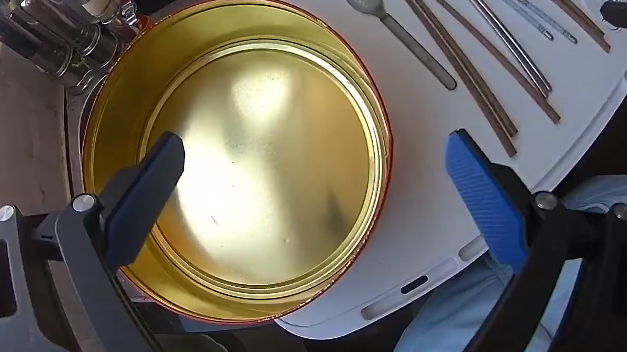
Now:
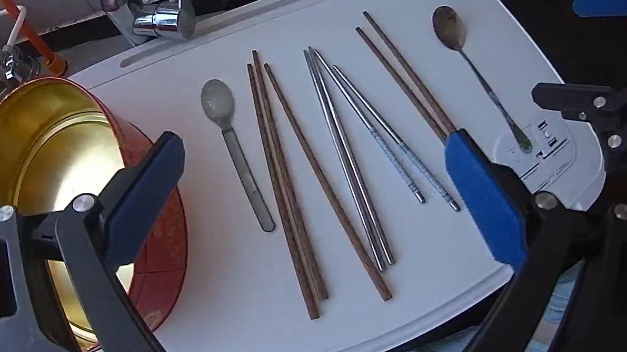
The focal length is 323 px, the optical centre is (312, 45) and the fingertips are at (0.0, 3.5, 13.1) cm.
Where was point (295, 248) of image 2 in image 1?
[479, 95]
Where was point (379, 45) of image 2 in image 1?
out of view
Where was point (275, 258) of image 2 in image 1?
[464, 111]
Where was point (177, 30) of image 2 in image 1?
out of view
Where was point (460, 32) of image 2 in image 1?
out of view
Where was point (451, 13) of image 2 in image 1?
out of view
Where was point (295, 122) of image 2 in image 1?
out of view
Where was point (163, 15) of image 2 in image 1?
out of view
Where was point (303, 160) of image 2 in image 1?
[456, 25]
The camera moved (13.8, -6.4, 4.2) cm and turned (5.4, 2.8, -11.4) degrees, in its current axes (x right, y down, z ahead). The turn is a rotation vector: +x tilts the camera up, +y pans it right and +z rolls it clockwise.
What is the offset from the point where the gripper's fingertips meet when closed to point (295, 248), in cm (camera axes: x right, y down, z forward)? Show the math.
Same point in image 1: (479, 95)
Lens distortion: too large to triangulate
Depth by eye ~ 22.3 cm
Right of the camera ~ -1.4 cm
Down from the camera ~ 16.4 cm
Offset = (right, down, depth) - fingertips = (-1.4, 16.4, 22.3) - (0.0, 3.5, 13.1) = (-1.4, 12.9, 9.2) cm
Between the fingers? no
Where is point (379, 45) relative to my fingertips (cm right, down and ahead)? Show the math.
Same point in image 1: out of view, so can't triangulate
Depth by eye ~ 33.3 cm
Right of the camera = (x - centre x) * depth / focal length = (379 - 312) * 33.3 / 323 = 6.9 cm
Down from the camera = (y - centre y) * depth / focal length = (45 - 45) * 33.3 / 323 = 0.0 cm
Offset = (right, down, depth) - fingertips = (6.9, 0.0, 33.3) - (0.0, 3.5, 13.1) = (6.9, -3.5, 20.2) cm
Between the fingers? no
